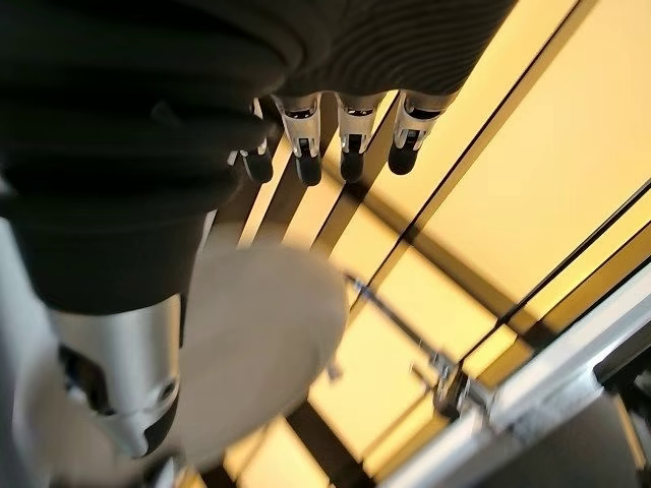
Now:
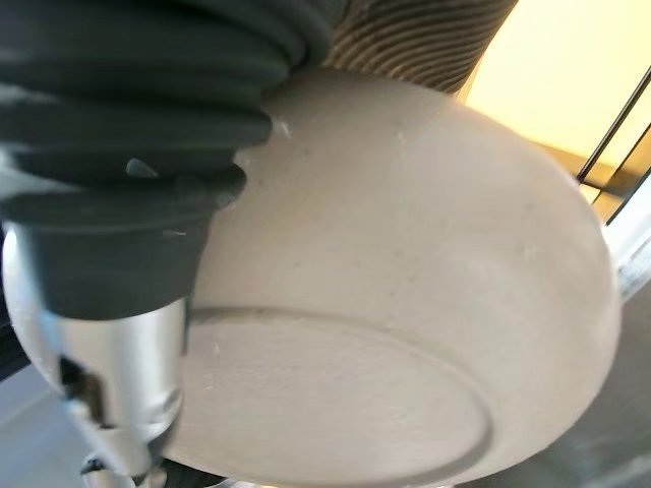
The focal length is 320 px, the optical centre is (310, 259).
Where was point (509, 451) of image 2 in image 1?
out of view
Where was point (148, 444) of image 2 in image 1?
on the gripper
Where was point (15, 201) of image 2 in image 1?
on the gripper
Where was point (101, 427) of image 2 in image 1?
on the gripper
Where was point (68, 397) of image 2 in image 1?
on the gripper
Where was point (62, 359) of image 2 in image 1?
on the gripper
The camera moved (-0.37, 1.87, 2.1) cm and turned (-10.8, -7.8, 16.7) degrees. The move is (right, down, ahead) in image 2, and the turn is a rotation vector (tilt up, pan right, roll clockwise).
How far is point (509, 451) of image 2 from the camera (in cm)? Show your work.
Same point in image 1: out of view, so can't triangulate
Depth ≈ 12.0 cm
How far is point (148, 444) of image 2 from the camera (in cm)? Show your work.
Same point in image 1: it moves with the camera, so can't triangulate
Depth ≈ 7.6 cm
